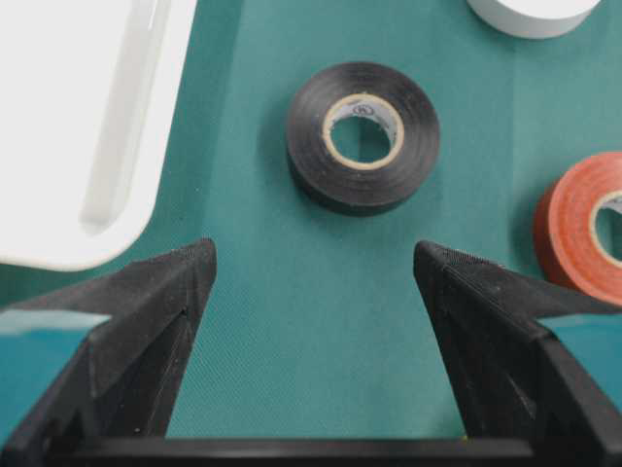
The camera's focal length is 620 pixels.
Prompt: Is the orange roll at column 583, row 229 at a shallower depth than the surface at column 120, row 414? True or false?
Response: False

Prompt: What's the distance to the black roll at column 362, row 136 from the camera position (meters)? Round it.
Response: 0.30 meters

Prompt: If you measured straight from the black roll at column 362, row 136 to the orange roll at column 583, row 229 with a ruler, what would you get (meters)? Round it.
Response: 0.11 meters

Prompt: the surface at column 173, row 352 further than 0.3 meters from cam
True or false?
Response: False

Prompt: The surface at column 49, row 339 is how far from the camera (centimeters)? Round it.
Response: 10 centimeters

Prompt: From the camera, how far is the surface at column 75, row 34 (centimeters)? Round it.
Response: 30 centimeters

